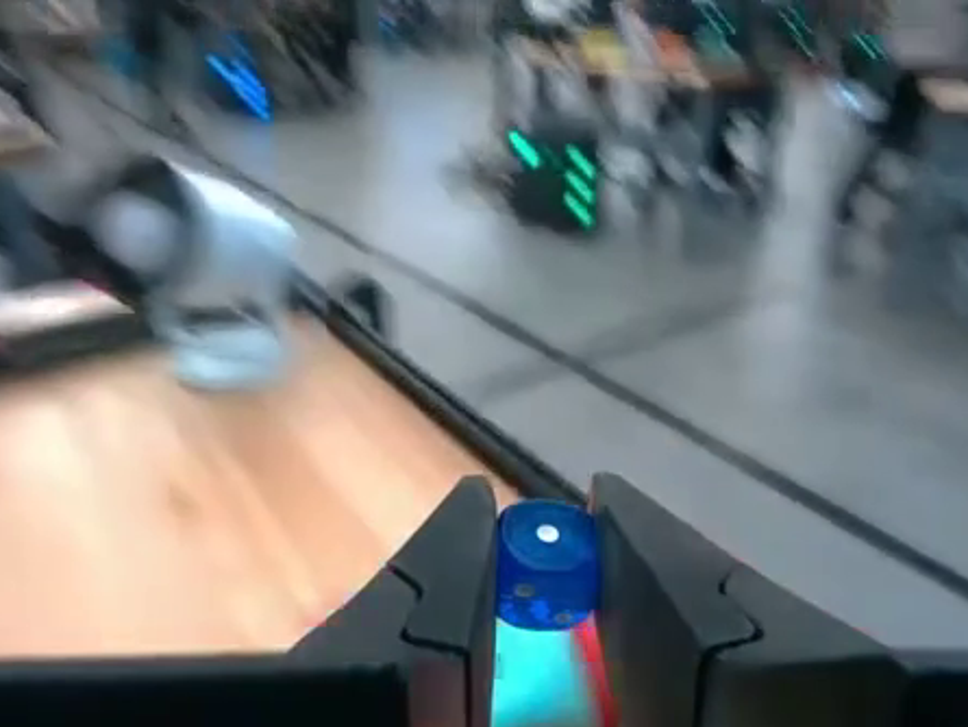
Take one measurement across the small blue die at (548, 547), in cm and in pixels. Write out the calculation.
Real size ≈ 1.7 cm
Edges: (548, 501), (548, 630)
Size in pixels = 630 - 501 = 129 px
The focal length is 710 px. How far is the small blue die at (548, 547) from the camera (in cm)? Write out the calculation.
Distance = focal length * real size / size in pixels = 710 * 1.7 / 129 = 9.4 cm
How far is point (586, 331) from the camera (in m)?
2.562
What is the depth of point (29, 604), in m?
0.391
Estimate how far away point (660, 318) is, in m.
2.650
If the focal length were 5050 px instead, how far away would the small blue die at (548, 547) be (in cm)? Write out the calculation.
Distance = focal length * real size / size in pixels = 5050 * 1.7 / 129 = 66.6 cm
